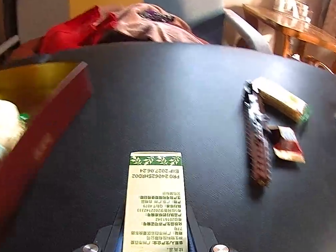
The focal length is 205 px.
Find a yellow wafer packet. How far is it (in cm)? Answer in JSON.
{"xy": [283, 100], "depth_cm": 24.9}
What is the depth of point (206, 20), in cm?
77.2
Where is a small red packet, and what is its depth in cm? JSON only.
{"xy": [288, 147], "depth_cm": 19.9}
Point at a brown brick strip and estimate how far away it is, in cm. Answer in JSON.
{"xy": [256, 140], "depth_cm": 20.1}
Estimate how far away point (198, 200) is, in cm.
18.1
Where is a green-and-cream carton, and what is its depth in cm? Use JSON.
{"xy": [155, 209], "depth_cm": 9.9}
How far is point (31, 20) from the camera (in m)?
0.801
